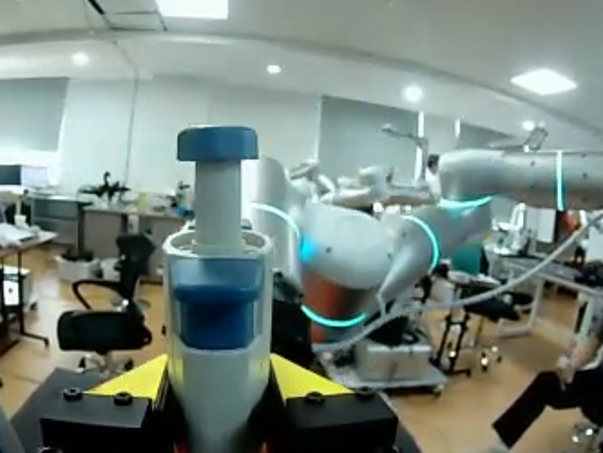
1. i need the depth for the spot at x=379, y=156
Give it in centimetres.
555.0 centimetres or so.
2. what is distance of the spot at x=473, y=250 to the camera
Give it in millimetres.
The camera is 2508 millimetres from the spot at x=473, y=250.
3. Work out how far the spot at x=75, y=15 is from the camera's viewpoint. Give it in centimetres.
Somewhere near 270.6 centimetres.
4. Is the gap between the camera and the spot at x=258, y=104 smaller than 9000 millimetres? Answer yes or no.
Yes
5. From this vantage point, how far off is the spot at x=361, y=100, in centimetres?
Estimated at 537.7 centimetres.
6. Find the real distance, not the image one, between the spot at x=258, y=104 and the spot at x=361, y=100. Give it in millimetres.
It comes to 1511 millimetres.
